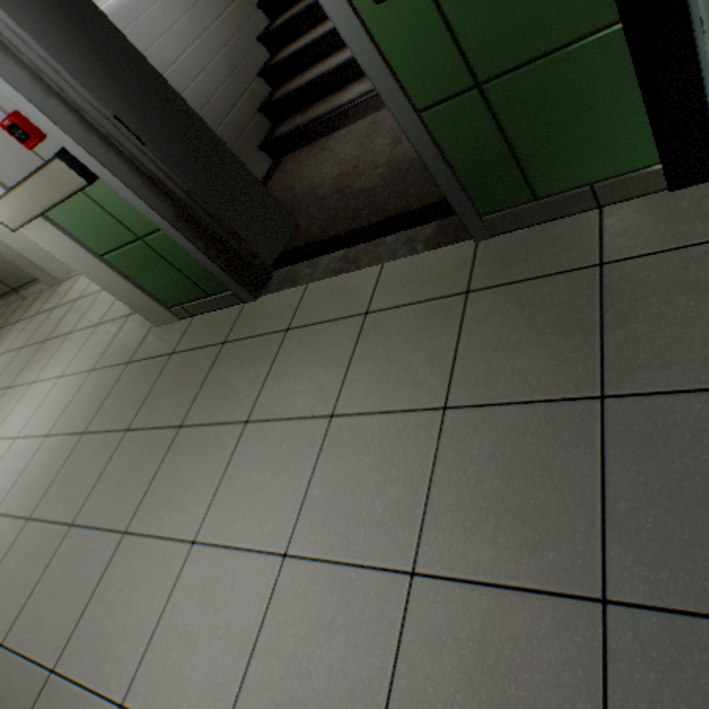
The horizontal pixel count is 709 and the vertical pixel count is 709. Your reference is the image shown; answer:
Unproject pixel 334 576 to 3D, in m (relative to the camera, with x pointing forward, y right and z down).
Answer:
(1.59, -0.05, 0.65)

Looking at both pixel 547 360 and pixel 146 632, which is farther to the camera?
pixel 146 632

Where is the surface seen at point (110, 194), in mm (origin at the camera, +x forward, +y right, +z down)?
(2516, -1178, -799)

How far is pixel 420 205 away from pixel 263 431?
1.31 meters

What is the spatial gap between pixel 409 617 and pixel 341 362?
1020 millimetres

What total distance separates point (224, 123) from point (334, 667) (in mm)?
3745

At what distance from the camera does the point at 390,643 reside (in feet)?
4.49

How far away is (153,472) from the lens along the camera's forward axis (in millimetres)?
2533

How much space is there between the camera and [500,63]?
4.64ft

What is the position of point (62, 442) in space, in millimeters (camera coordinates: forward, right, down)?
(3374, -1782, 516)

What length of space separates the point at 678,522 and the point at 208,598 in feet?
4.89

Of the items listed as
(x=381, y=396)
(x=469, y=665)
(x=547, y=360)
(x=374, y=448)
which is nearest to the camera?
(x=469, y=665)

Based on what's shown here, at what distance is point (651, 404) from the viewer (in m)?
1.26

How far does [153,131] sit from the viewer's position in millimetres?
2516

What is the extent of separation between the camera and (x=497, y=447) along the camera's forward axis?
147 cm

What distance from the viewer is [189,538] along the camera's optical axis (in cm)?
210

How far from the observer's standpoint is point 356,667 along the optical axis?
4.57 ft

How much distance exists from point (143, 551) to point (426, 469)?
4.34 ft

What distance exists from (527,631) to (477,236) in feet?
4.57

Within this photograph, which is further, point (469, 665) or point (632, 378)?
point (632, 378)

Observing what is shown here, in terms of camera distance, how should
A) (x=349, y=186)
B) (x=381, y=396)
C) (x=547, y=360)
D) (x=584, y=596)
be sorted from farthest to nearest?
(x=349, y=186) → (x=381, y=396) → (x=547, y=360) → (x=584, y=596)

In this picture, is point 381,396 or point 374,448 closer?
point 374,448

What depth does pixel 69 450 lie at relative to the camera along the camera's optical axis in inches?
127
